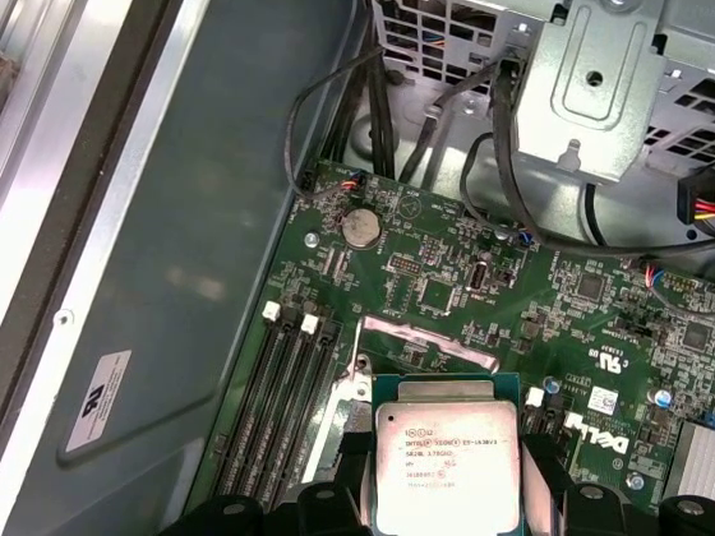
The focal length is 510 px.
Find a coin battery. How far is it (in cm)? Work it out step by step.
Position in the image: (363, 225)
Endpoints: (360, 208), (360, 248)
Size in the image = 248 - 208 = 40 px
Physical size ≈ 2.1 cm
Depth = focal length * physical size / size in the image = 510 * 2.1 / 40 = 26.8 cm
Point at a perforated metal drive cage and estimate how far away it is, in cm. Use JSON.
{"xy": [602, 65], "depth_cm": 19.0}
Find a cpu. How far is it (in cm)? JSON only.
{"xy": [443, 458], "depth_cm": 14.9}
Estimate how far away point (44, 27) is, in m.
0.315
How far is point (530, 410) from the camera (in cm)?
24.8
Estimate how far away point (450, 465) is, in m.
0.149
